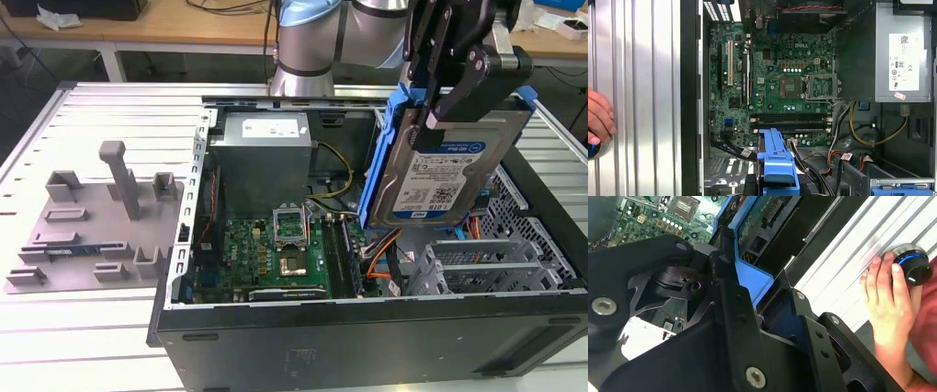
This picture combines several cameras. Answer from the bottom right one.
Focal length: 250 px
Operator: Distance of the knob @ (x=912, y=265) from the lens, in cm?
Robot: roughly 43.3 centimetres
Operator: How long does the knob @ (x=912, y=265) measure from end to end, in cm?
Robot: roughly 7.6 centimetres
